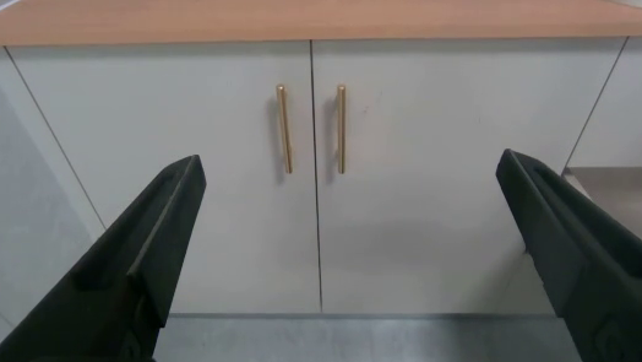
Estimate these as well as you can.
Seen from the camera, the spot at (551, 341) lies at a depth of 97 cm.
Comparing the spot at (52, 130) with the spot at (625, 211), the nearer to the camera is the spot at (52, 130).
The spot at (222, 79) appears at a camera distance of 54 cm.
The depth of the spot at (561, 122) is 58 cm.
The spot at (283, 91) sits 53 cm from the camera.
